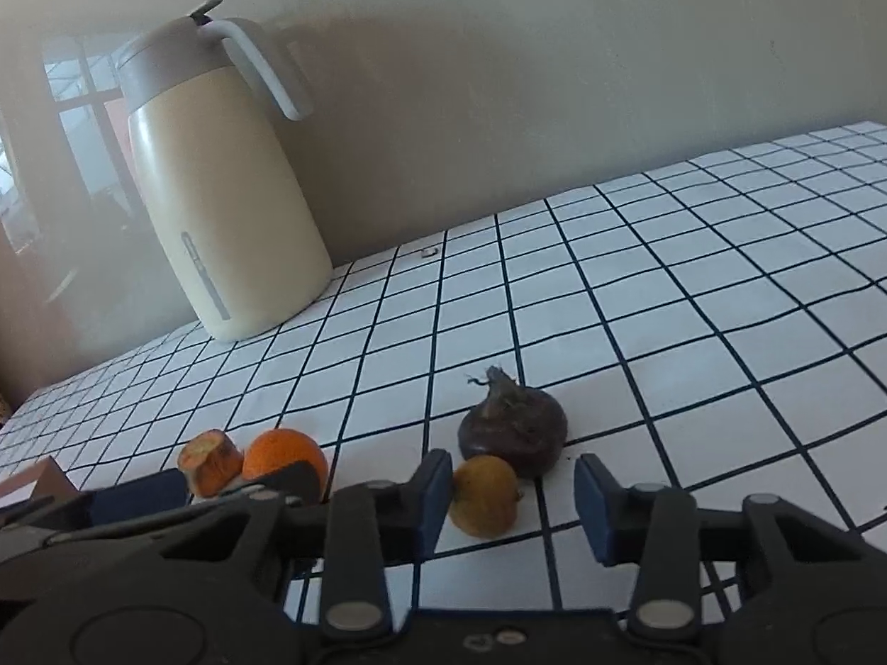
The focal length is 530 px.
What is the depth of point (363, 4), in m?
0.380
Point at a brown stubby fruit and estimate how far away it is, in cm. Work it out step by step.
Position in the image: (518, 422)
Edge pixels: (471, 409), (564, 441)
Span in the image = sqrt((564 - 471)**2 + (441 - 409)**2) = 98 px
Real span ~ 3.7 cm
Depth = focal length * real span / span in the image = 530 * 3.7 / 98 = 20.0 cm
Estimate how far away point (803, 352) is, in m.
0.198
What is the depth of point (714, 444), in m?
0.176
